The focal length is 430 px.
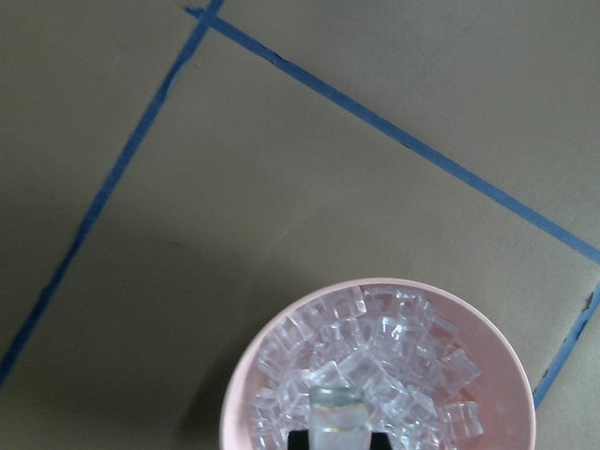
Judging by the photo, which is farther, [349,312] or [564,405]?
[564,405]

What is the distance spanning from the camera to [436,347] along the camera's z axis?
1.054 ft

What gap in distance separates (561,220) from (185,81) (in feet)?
1.113

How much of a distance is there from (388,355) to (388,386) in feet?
0.070

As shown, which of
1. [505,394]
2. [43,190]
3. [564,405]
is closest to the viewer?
[505,394]

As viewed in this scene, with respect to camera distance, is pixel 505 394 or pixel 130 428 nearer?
pixel 505 394

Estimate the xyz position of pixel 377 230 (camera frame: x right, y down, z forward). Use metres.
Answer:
(0.064, 0.006, 0.367)

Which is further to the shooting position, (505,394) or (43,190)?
(43,190)

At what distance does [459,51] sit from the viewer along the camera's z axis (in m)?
0.363

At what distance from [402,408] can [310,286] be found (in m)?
0.117

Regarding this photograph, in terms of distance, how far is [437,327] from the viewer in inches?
12.49

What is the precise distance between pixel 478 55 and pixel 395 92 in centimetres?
7.7

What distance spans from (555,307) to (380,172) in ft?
0.640

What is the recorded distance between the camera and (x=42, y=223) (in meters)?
0.353

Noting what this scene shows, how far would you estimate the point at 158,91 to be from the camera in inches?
13.88

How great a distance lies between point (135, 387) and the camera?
1.192 ft

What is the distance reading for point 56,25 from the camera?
346mm

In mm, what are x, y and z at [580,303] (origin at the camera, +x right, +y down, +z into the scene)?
(245, 70, 378)

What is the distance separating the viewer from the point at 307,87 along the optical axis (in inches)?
14.10

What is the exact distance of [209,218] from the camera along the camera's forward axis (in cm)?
36.0

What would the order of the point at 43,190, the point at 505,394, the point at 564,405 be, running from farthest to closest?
the point at 564,405 > the point at 43,190 > the point at 505,394

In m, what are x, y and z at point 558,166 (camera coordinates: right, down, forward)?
(0.221, -0.049, 0.371)

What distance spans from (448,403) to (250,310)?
170mm
